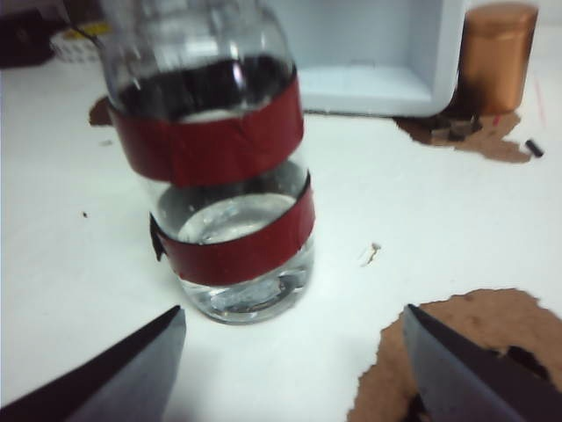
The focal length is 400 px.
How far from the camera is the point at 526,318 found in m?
0.165

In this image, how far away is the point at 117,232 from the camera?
0.790 ft

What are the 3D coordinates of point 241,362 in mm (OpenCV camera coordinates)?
(-18, 62, 163)

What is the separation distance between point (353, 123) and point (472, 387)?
10.30 inches

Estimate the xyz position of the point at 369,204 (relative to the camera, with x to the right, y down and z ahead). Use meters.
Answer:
(0.049, -0.003, 0.235)

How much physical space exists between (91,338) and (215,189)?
108 mm

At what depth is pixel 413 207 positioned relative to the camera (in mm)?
229

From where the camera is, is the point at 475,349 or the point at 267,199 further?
the point at 267,199

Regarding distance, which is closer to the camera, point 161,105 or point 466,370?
point 466,370

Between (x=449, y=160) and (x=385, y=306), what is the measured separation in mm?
129

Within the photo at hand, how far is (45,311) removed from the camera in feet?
0.649

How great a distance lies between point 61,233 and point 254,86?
0.189 m

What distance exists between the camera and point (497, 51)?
0.906 feet

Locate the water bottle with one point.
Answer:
(215, 168)

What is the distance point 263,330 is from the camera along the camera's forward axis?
0.174 metres

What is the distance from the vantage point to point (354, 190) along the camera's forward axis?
24.7 centimetres

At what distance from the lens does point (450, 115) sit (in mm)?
307

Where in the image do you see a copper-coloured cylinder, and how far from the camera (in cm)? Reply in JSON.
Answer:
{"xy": [496, 54], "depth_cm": 27.8}

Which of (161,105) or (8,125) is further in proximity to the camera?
(8,125)
